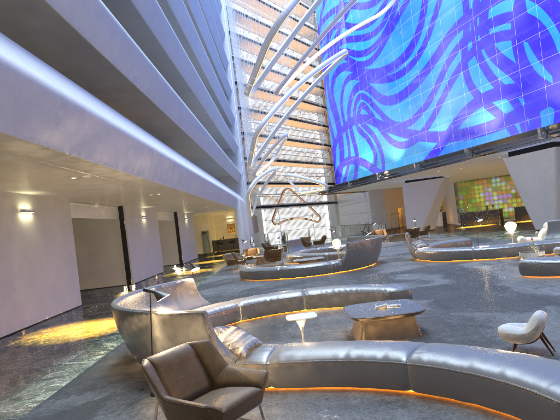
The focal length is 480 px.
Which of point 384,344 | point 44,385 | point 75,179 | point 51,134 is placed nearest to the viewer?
point 384,344

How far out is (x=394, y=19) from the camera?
34.1 m

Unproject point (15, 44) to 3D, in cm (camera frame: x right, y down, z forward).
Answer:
(-390, -269, 715)

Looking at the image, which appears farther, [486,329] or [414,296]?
[414,296]

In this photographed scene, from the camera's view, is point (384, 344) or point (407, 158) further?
point (407, 158)

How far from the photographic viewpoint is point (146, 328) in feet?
19.6

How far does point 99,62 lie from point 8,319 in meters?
6.95

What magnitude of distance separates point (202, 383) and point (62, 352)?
17.2ft

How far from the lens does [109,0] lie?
14.7 m

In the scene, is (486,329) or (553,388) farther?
(486,329)

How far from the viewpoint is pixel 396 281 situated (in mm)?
12663

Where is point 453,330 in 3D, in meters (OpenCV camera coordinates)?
(2.56, 1.53, 7.17)

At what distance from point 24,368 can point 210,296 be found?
6.45 meters

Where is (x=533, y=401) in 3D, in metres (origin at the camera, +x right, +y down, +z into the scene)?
(1.97, 1.36, 3.76)

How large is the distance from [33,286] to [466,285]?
35.6ft

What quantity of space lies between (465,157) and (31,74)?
23.8 m

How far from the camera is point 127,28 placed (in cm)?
1679

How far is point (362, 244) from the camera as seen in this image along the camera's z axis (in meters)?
16.4

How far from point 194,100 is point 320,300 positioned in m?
19.7

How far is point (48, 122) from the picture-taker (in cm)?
730

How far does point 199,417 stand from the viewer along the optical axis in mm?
4030

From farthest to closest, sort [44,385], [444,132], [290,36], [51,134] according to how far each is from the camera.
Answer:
[444,132], [290,36], [51,134], [44,385]

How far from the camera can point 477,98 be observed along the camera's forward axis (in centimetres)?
2708
